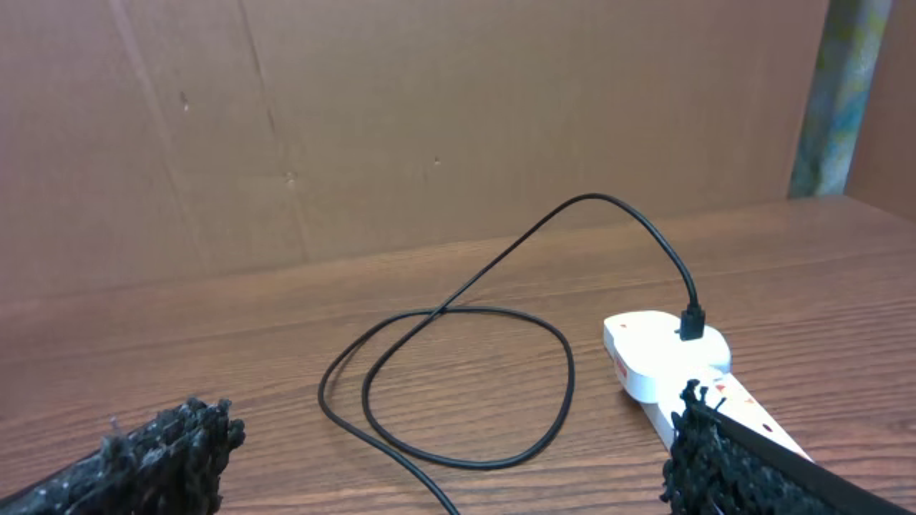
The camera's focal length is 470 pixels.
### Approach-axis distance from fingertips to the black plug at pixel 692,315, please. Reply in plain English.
The gripper's remaining advance to be level with the black plug at pixel 692,315 is 0.184 m.

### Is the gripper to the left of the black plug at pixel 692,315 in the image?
yes

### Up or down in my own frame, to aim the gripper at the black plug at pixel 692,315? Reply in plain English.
To aim directly at the black plug at pixel 692,315, the end effector must shift, in its own frame, down.

